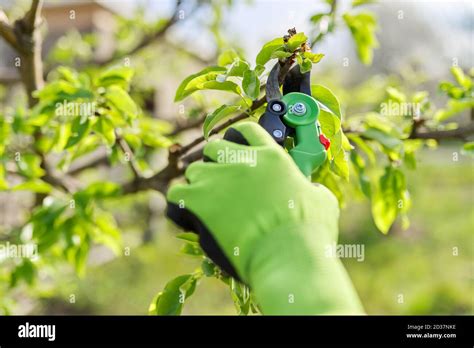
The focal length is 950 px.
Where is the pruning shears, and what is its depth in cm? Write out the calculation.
Location: (295, 118)
Opposite edges: (277, 63), (313, 170)
Apparent size = sqrt((313 - 277)^2 + (170 - 63)^2) = 113 px
True size: about 10.0 cm
Distance = focal length * true size / apparent size = 950 * 10.0 / 113 = 84.1 cm
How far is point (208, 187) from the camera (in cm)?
76.4
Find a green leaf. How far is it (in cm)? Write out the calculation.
Location: (389, 198)
Opposite edges: (382, 232), (395, 168)
Apparent size = sqrt((395 - 382)^2 + (232 - 168)^2) = 65 px
True size: about 8.0 cm
Distance = focal length * true size / apparent size = 950 * 8.0 / 65 = 116.9 cm
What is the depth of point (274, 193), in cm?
75.3
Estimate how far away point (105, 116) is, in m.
1.134
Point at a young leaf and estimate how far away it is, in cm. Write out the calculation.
Location: (205, 83)
Opposite edges: (177, 89), (235, 83)
Apparent size = sqrt((235 - 177)^2 + (89 - 83)^2) = 58 px
True size: about 5.7 cm
Distance = focal length * true size / apparent size = 950 * 5.7 / 58 = 93.4 cm
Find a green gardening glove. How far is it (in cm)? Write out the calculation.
Location: (266, 224)
Opposite edges: (204, 148), (340, 312)
Apparent size = sqrt((340 - 204)^2 + (312 - 148)^2) = 213 px
True size: about 16.9 cm
Distance = focal length * true size / apparent size = 950 * 16.9 / 213 = 75.4 cm
